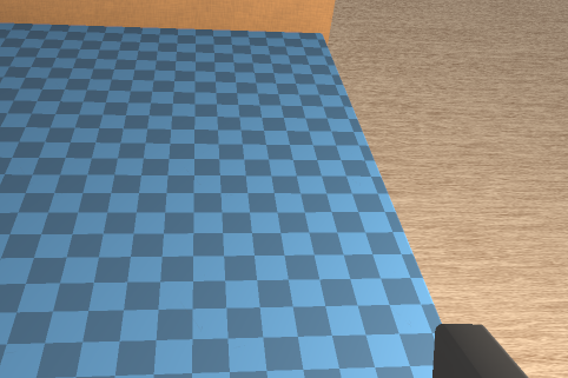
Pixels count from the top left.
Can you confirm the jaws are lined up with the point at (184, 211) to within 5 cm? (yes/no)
no
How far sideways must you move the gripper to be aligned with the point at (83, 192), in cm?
14.6 cm to the left
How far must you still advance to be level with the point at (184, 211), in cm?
38.1 cm
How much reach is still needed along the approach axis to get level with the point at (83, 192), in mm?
393 mm
